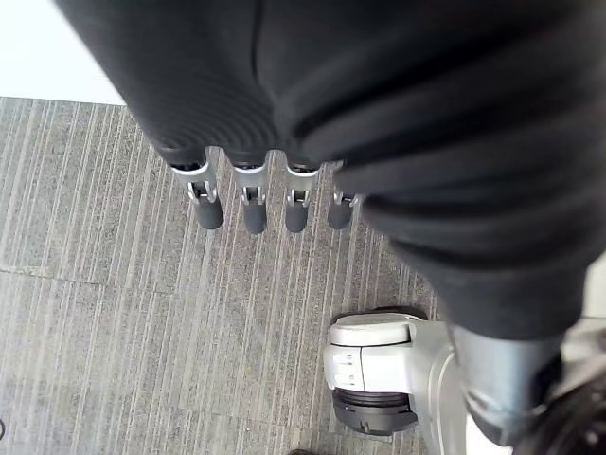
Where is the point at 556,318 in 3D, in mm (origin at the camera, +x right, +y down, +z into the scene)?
(72, 25, 86)

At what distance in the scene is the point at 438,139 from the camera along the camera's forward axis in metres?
0.060

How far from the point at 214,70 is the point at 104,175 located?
69.6 cm

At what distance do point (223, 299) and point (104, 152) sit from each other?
40.3 centimetres

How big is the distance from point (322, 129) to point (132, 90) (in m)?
0.048

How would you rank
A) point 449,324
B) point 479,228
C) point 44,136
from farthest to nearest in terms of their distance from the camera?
1. point 44,136
2. point 449,324
3. point 479,228

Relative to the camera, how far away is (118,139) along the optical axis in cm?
62.0

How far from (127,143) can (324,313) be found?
545 mm

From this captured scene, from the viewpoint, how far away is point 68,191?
2.013 feet

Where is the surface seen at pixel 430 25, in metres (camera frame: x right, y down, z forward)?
(0.021, -0.036, 0.051)

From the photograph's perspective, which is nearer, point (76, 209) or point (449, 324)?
point (449, 324)

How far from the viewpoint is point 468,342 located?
10.1cm

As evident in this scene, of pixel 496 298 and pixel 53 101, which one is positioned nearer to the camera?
pixel 496 298

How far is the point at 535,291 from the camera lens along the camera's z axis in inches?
3.05

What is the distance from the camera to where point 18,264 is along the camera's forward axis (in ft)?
1.981

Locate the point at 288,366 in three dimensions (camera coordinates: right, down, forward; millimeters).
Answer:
(-47, 262, 576)

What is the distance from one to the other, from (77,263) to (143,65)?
2.313ft

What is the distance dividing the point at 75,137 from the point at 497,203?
2.654 feet

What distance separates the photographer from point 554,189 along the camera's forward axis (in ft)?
0.198

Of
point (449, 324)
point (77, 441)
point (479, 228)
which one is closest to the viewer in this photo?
point (479, 228)

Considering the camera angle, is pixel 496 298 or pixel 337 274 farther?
pixel 337 274

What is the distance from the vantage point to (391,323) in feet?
1.407

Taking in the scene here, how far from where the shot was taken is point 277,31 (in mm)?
53
